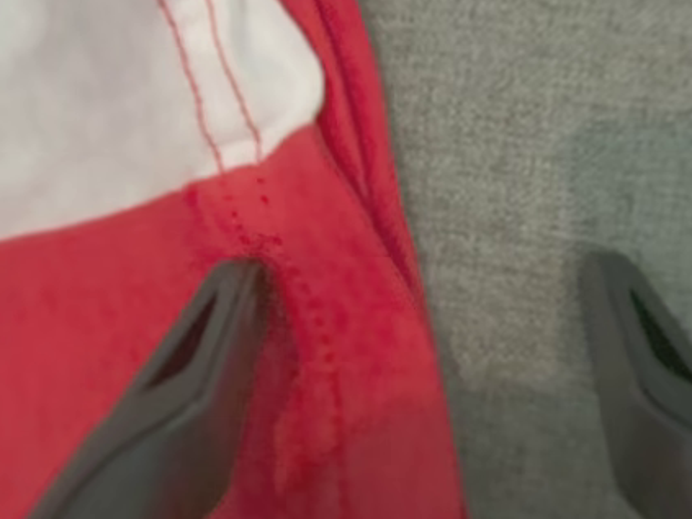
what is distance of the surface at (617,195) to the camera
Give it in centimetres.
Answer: ~9.8 centimetres
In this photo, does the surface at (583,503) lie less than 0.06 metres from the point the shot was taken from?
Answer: no
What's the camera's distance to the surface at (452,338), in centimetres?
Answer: ~10.2 centimetres
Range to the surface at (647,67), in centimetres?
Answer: ~9.8 centimetres
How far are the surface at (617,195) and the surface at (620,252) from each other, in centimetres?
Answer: ~0.7 centimetres
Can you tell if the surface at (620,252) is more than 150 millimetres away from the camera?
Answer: no
